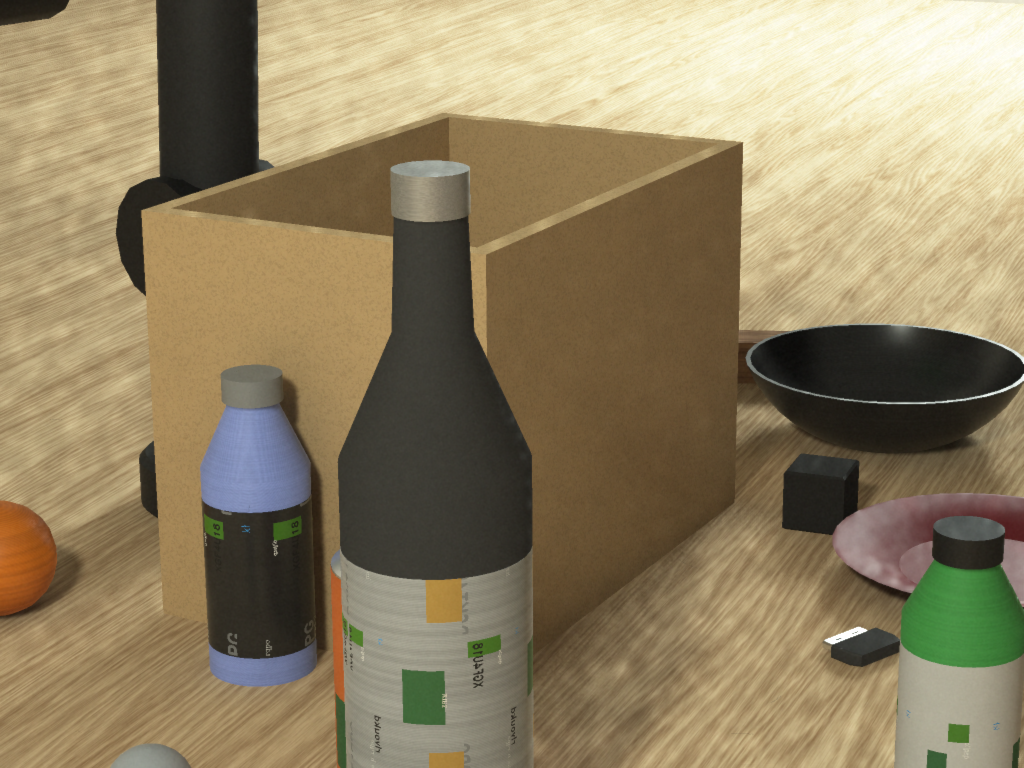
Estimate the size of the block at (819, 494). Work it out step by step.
True size ≈ 4.5 cm
Endpoints: (816, 532), (824, 456)
Size in the image = √((824 − 816)² + (532 − 456)²) = 76 px
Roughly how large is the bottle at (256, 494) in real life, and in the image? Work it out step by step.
True size ≈ 15.9 cm
Endpoints: (251, 365), (264, 685)
Size in the image = √((264 − 251)² + (685 − 365)²) = 320 px
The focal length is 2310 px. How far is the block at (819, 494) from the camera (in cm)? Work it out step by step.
Distance = focal length × true size ÷ size in the image = 2310 × 4.5 ÷ 76 = 136.8 cm
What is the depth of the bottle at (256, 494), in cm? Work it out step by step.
Distance = focal length × true size ÷ size in the image = 2310 × 15.9 ÷ 320 = 114.8 cm
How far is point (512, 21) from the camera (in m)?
3.283
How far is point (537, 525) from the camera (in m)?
1.162
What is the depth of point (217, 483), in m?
1.118
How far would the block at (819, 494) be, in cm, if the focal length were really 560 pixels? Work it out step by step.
Distance = focal length × true size ÷ size in the image = 560 × 4.5 ÷ 76 = 33.2 cm
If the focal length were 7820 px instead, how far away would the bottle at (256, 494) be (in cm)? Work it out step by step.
Distance = focal length × true size ÷ size in the image = 7820 × 15.9 ÷ 320 = 388.6 cm
